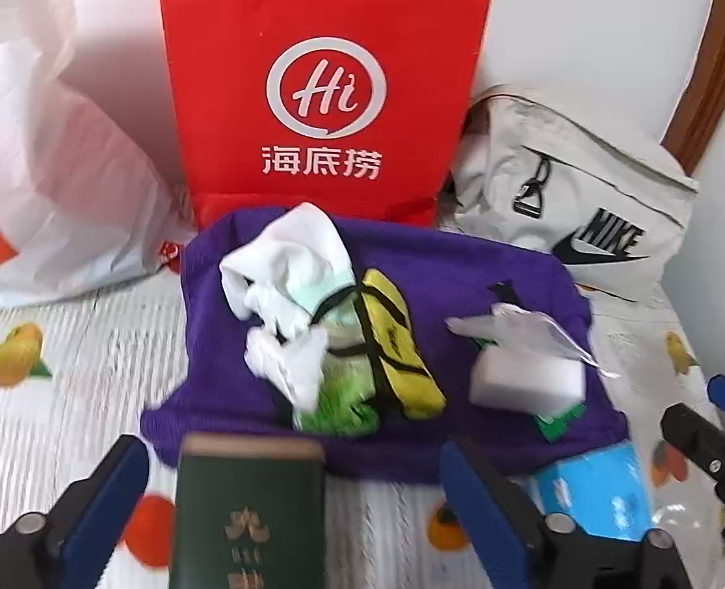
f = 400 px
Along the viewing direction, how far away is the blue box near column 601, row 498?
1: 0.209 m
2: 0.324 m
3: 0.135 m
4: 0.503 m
1
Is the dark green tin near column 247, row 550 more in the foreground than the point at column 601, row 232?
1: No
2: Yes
2
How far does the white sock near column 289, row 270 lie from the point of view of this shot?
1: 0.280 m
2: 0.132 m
1
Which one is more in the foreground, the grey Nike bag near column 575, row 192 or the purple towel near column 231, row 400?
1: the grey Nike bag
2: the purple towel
2
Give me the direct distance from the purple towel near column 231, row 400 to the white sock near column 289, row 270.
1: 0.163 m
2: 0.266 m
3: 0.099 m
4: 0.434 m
3
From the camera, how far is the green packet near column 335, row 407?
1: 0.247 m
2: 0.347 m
1
